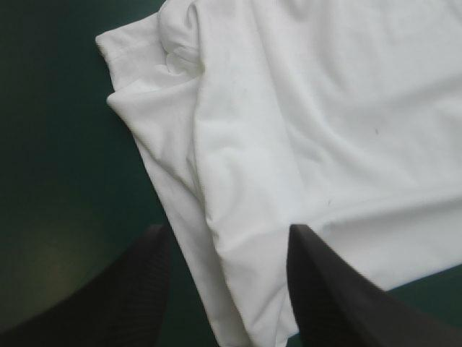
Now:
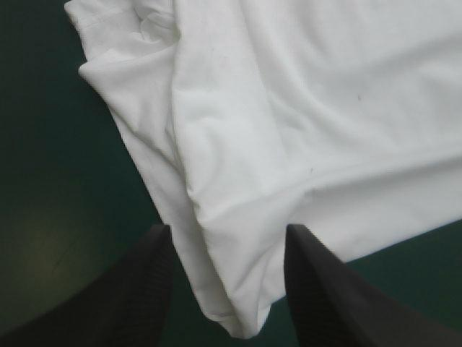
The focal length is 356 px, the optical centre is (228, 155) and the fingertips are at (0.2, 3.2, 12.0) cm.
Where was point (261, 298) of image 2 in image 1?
[278, 332]
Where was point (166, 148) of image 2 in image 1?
[187, 177]
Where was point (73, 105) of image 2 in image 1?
[100, 132]
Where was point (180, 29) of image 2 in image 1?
[204, 63]
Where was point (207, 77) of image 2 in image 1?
[228, 109]
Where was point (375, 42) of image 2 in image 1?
[392, 77]
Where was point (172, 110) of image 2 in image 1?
[194, 140]
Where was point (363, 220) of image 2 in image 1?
[382, 255]
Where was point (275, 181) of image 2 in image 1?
[293, 212]
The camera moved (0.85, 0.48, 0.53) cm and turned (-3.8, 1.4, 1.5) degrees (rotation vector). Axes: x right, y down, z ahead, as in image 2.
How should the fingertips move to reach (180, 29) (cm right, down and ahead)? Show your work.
Same point in image 1: (204, 63)
Lens distortion: small
Corrected for the turn = (204, 63) rotated by (3.8, -1.4, -1.5) degrees = (192, 38)
Shift in x = 192 - 180 = 12 px
Pixels from centre = 192 - 228 = -36 px
Depth = (focal length × move right - pixels from centre × move ahead) / shift = (356 × 0.85 - (-36) × 0.53) / 12 = (302.6 - (-19.08)) / 12 = 321.68 / 12 = 26.8 cm
Right of the camera = (x - centre x) × depth / focal length = (180 - 228) × 26.8 / 356 = -3.6 cm
Down from the camera = (y - centre y) × depth / focal length = (29 - 155) × 26.8 / 356 = -9.5 cm
Offset = (right, down, depth) - fingertips = (-3.6, -9.5, 26.8) - (0.2, 3.2, 12.0) = (-3.8, -12.7, 14.8) cm
Would the fingertips close on that exact spot? no
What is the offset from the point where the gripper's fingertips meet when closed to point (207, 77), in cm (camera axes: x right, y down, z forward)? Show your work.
Same point in image 1: (228, 109)
Lens distortion: small
Corrected for the turn = (228, 109) rotated by (3.8, -1.4, -1.5) degrees = (218, 85)
Shift in x = 218 - 207 = 11 px
Pixels from centre = 218 - 228 = -10 px
Depth = (focal length × move right - pixels from centre × move ahead) / shift = (356 × 0.85 - (-10) × 0.53) / 11 = (302.6 - (-5.3)) / 11 = 307.9 / 11 = 28.0 cm
Right of the camera = (x - centre x) × depth / focal length = (207 - 228) × 28.0 / 356 = -1.7 cm
Down from the camera = (y - centre y) × depth / focal length = (77 - 155) × 28.0 / 356 = -6.1 cm
Offset = (right, down, depth) - fingertips = (-1.7, -6.1, 28.0) - (0.2, 3.2, 12.0) = (-1.9, -9.3, 16.0) cm
Would the fingertips close on that exact spot? no
